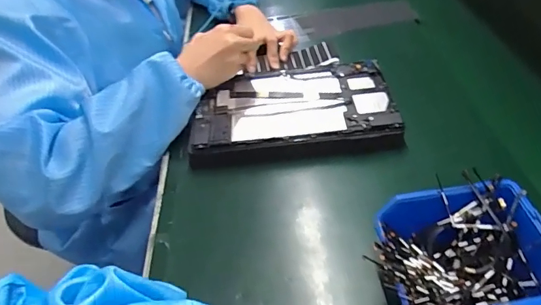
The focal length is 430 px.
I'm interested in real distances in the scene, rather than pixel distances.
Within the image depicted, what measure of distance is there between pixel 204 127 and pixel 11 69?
0.225 meters

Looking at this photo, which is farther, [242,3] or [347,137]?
[242,3]

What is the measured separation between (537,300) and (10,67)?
56.5 centimetres

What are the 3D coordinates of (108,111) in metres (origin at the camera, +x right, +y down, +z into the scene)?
(-0.178, -0.045, 0.499)

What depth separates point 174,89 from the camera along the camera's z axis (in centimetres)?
51.5

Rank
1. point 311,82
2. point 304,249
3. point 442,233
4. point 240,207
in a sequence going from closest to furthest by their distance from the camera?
point 442,233, point 304,249, point 240,207, point 311,82

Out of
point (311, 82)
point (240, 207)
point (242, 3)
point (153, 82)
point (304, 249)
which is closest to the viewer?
point (304, 249)

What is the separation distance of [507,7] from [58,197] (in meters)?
1.335

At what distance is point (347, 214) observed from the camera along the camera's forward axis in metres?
0.439

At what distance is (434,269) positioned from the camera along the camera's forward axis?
1.091 ft

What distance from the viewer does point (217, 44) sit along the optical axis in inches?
21.25

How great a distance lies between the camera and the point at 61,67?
54.3 cm

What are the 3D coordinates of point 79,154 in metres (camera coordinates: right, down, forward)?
(-0.205, 0.002, 0.490)

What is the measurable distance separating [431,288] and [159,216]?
272 millimetres

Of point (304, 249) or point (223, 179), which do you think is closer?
point (304, 249)

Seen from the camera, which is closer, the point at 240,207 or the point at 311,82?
the point at 240,207

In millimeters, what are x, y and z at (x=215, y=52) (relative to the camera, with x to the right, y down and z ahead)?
(-66, -122, 541)

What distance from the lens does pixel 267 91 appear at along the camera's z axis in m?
0.570

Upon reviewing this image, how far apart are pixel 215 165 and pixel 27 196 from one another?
0.650 feet

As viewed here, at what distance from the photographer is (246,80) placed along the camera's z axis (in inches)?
23.51

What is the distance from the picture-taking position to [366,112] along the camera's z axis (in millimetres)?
514

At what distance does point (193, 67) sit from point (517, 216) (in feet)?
1.306

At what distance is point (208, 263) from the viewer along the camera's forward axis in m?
0.406
